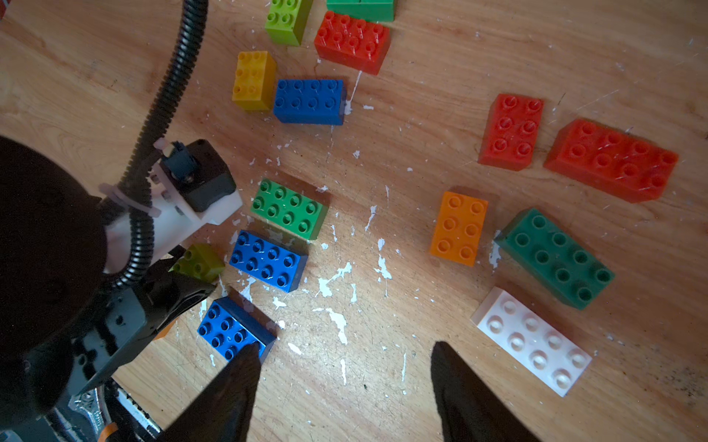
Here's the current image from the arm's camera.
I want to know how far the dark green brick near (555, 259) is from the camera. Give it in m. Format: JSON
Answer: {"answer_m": 0.172}
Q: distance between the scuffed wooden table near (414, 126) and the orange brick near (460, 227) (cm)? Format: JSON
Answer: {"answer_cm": 9.4}
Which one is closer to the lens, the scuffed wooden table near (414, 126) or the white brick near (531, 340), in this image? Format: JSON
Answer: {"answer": "white brick"}
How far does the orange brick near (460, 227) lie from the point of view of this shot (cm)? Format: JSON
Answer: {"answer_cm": 18.8}
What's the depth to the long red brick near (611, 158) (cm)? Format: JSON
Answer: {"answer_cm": 16.9}
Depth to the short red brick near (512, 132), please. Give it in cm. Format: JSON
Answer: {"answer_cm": 19.0}
